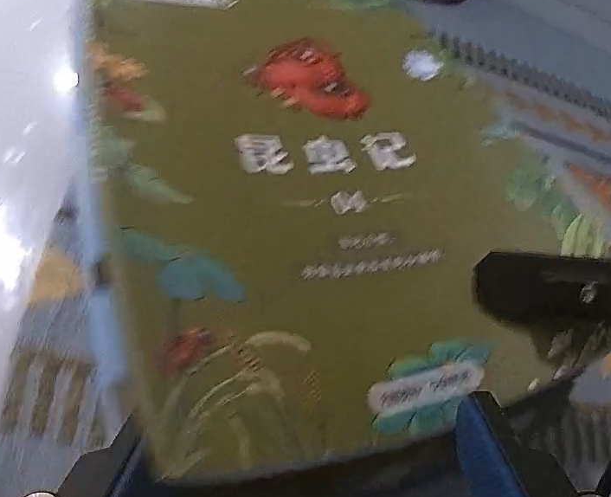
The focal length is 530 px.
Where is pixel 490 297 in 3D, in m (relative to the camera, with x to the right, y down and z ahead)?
(0.057, 0.015, 0.157)

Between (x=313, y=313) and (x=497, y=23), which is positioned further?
(x=497, y=23)

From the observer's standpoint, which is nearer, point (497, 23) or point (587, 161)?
point (587, 161)

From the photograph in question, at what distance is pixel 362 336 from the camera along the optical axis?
0.139 m

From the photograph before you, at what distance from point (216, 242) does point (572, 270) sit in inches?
3.90

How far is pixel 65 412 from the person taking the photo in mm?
159

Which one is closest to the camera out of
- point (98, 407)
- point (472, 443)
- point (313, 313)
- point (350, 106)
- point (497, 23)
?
point (472, 443)

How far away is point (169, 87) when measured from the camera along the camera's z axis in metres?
0.170

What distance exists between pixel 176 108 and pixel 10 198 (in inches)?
3.45

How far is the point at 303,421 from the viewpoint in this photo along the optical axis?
121 mm

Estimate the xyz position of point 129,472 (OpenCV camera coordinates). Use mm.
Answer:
(-31, 39, 83)

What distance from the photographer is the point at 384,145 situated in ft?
0.618

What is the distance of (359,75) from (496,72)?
0.200 meters

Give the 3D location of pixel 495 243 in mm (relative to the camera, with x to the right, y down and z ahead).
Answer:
(64, -2, 172)

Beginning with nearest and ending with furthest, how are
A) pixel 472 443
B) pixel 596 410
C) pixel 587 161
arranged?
pixel 472 443, pixel 596 410, pixel 587 161

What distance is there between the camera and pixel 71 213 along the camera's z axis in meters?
0.199

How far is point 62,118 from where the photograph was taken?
22.3 centimetres

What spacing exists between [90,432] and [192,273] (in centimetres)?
7.2

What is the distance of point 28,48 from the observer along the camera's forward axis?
24.2 cm

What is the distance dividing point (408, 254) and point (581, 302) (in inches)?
2.13

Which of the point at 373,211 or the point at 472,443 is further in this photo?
the point at 373,211

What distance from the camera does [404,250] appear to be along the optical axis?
161 millimetres
